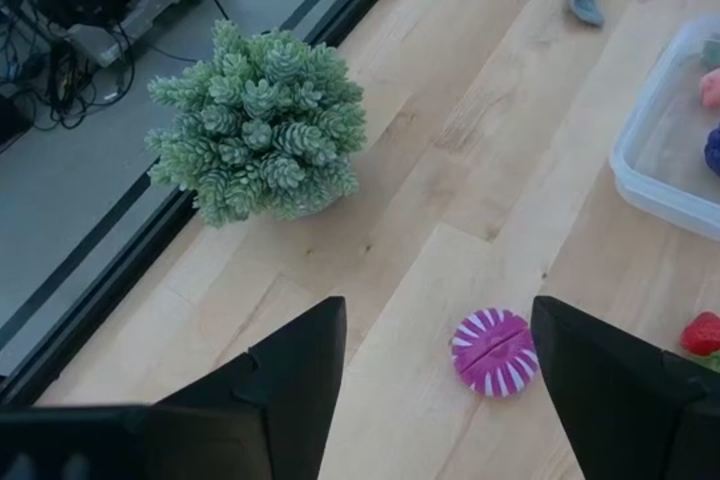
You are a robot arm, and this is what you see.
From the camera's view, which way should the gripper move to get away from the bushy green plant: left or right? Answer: Right.
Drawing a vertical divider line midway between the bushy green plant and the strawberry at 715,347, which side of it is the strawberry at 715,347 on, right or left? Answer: Right.
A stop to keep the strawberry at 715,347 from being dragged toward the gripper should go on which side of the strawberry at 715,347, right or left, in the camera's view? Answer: Left.
